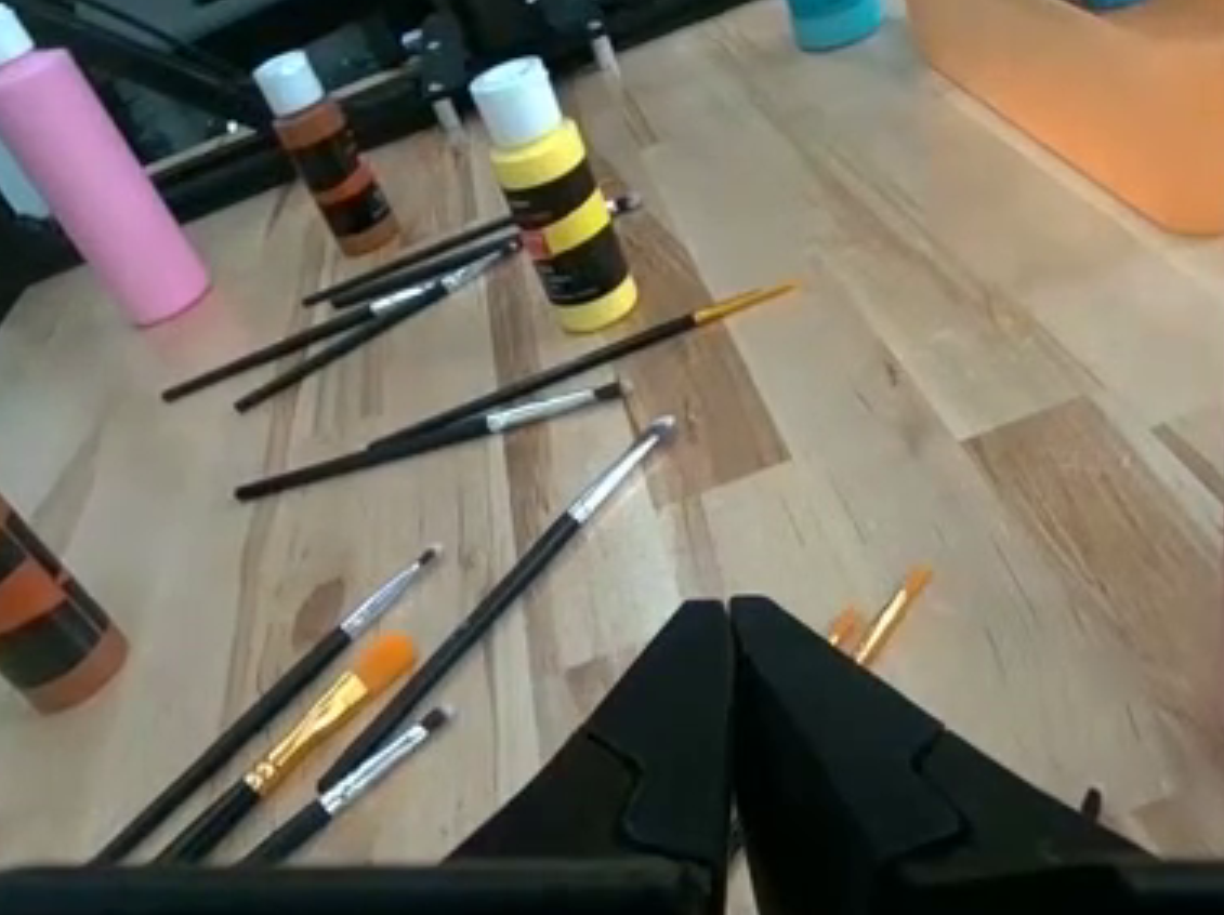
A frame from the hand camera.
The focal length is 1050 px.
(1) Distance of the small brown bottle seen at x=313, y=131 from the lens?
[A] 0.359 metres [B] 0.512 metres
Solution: [B]
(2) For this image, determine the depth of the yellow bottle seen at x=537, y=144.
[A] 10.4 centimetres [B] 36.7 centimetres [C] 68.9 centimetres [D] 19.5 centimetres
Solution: [B]
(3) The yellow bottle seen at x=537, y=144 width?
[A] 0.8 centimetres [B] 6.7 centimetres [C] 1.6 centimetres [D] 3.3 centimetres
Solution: [D]
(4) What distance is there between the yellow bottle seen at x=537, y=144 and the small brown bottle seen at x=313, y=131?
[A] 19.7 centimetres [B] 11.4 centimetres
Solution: [A]
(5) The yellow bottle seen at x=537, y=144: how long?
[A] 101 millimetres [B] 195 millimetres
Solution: [A]
